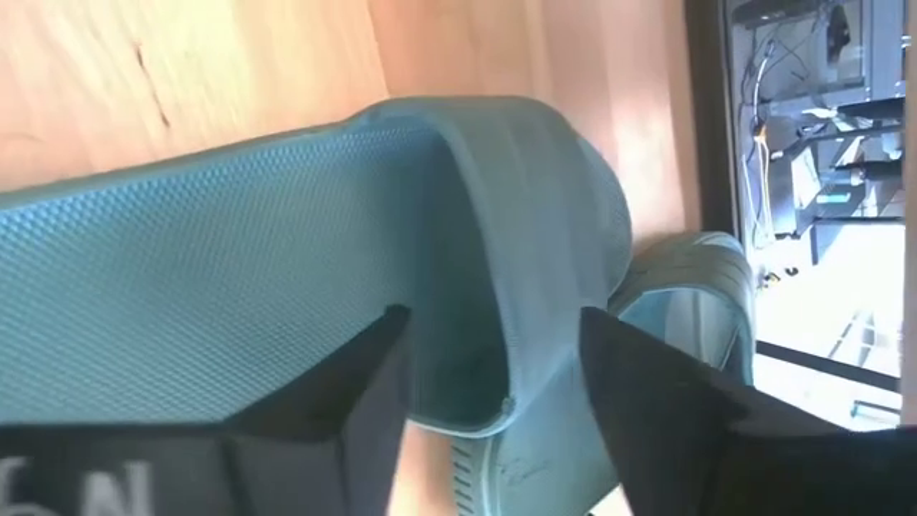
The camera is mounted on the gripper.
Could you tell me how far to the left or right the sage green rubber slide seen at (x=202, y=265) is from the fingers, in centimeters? I'd say 8.1 centimetres left.
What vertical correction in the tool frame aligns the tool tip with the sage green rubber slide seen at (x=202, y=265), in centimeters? Offset is 0.9 centimetres up.
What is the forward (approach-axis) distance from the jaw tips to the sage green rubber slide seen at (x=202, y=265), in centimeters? 2.2 centimetres along the approach axis.
